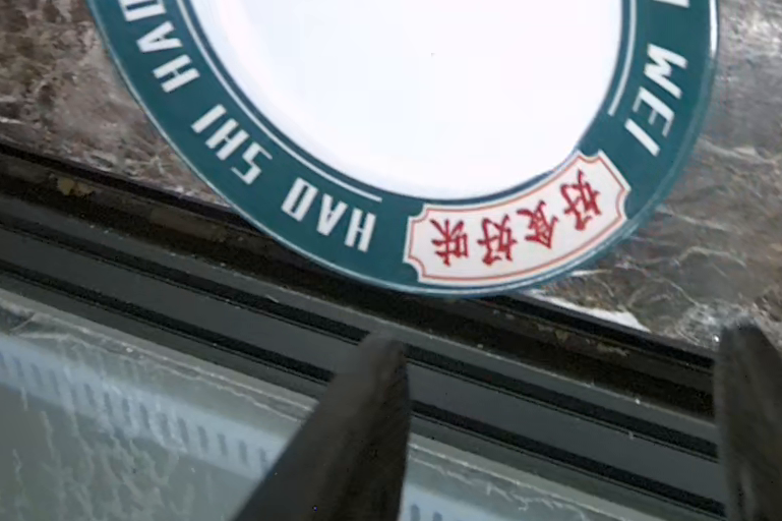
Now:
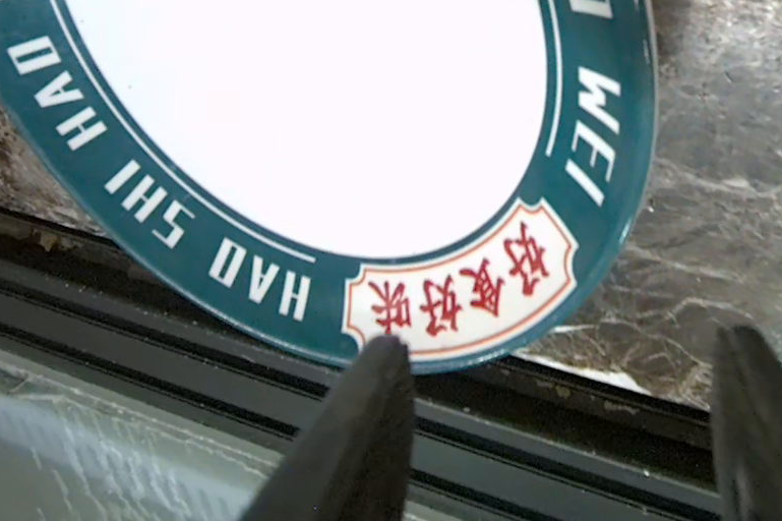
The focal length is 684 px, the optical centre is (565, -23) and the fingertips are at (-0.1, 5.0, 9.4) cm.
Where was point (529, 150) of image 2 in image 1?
[593, 109]
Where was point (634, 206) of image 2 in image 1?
[684, 157]
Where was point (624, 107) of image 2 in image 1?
[688, 77]
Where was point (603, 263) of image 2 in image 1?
[653, 201]
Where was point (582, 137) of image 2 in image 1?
[644, 100]
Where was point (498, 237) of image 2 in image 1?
[556, 182]
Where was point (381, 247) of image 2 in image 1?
[445, 190]
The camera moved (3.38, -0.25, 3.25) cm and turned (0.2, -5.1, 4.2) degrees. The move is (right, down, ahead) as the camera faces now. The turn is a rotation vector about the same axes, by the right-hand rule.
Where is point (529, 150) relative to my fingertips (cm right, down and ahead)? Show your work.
Match in image 1: (593, 109)
Lens distortion: small
With the camera's turn undone = (593, 109) rotated by (-0.2, 5.1, -4.2) degrees = (664, 108)
Shift in x = 664 - 529 = 135 px
Pixels from centre = 664 - 565 = 99 px
Depth = (focal length · move right - pixels from centre · move ahead) / shift = (684 · 3.38 - 99 · 3.25) / 135 = (2311.92 - 321.75) / 135 = 1990.17 / 135 = 14.7 cm
Right of the camera ≈ -0.8 cm
Down from the camera ≈ 3.5 cm
Offset = (right, down, depth) - fingertips = (-0.8, 3.5, 14.7) - (-0.1, 5.0, 9.4) = (-0.7, -1.5, 5.3) cm
Between the fingers? no
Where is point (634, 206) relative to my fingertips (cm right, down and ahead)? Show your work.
Match in image 1: (684, 157)
Lens distortion: small
With the camera's turn undone = (684, 157) rotated by (-0.2, 5.1, -4.2) degrees = (761, 152)
Shift in x = 761 - 634 = 127 px
Pixels from centre = 761 - 565 = 196 px
Depth = (focal length · move right - pixels from centre · move ahead) / shift = (684 · 3.38 - 196 · 3.25) / 127 = (2311.92 - 637) / 127 = 1674.92 / 127 = 13.2 cm
Right of the camera ≈ 1.3 cm
Down from the camera ≈ 4.1 cm
Offset = (right, down, depth) - fingertips = (1.3, 4.1, 13.2) - (-0.1, 5.0, 9.4) = (1.4, -0.9, 3.8) cm
Between the fingers? no
